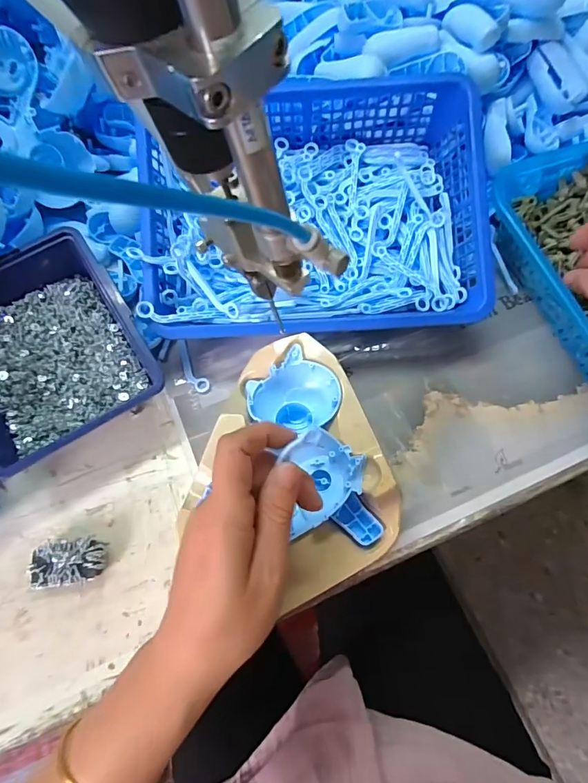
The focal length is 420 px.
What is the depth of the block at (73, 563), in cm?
32.6
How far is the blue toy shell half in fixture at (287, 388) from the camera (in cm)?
34.3
